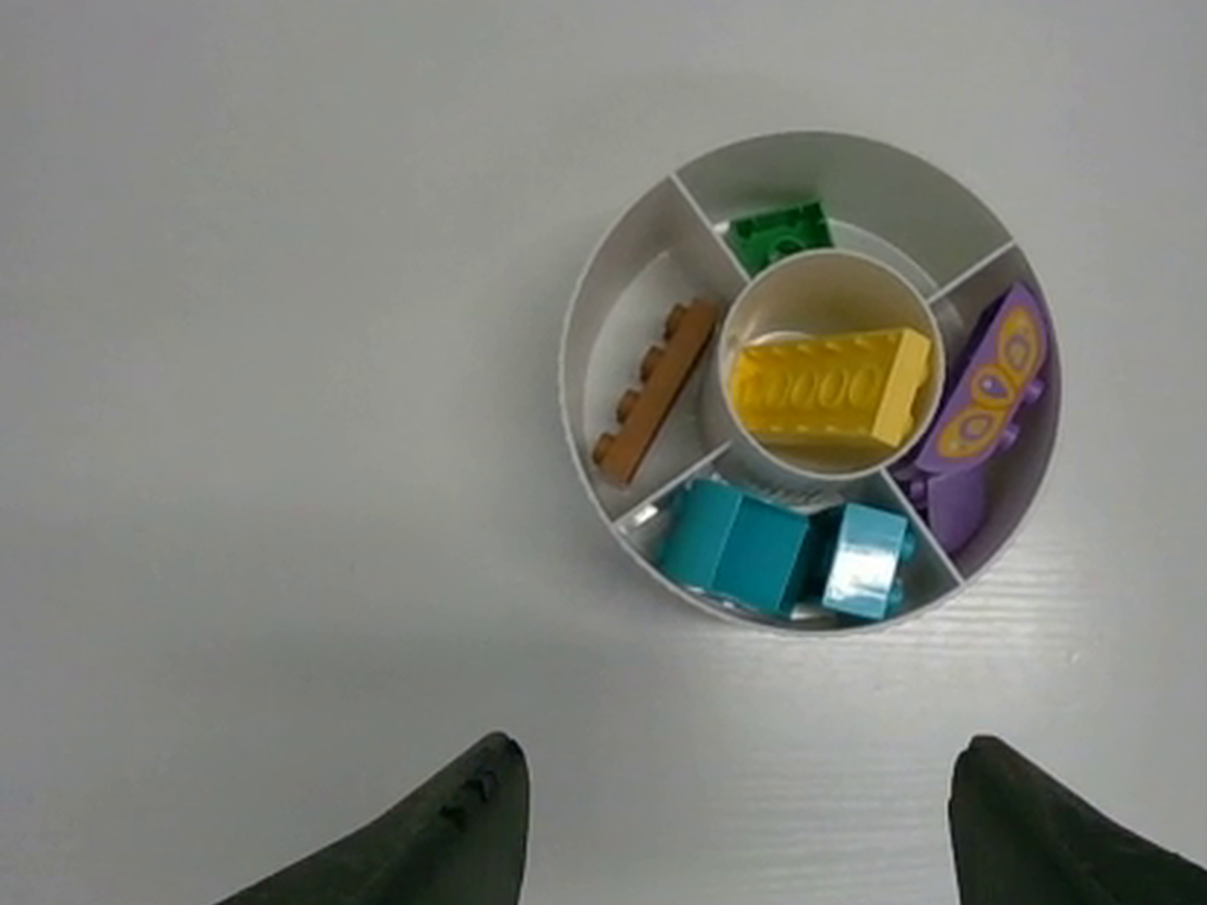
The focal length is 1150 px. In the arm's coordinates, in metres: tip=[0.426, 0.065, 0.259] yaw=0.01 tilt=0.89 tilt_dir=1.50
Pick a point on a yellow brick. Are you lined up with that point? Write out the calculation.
Yellow brick: at (839, 397)
Spot straight below the gripper: (671, 676)
Gap right in the picture: about 0.044 m
Gap up in the picture: about 0.081 m
Picture right, in the arm's axes = (cos(yaw), sin(yaw)) = (cos(0.01), sin(0.01)) = (1.000, 0.010)
Picture up, in the arm's axes = (-sin(yaw), cos(yaw)) = (-0.010, 1.000)
Move = gap right * picture right + gap up * picture up = 0.044 * (1.000, 0.010) + 0.081 * (-0.010, 1.000) = (0.043, 0.081) m
Goal = tip + move = (0.426, 0.065) + (0.043, 0.081) = (0.469, 0.146) m
Distance to move = sqrt(0.043^2 + 0.081^2) = 0.092 m
Lined up (within 0.02 m)? 0.092 >= 0.02, so no
